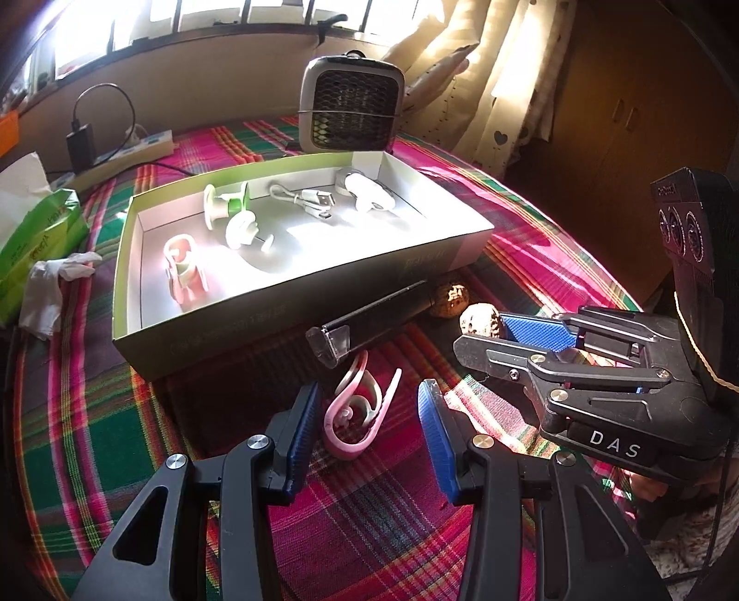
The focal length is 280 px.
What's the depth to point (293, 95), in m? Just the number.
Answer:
0.467
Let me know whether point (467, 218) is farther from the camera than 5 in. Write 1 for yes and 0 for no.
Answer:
1
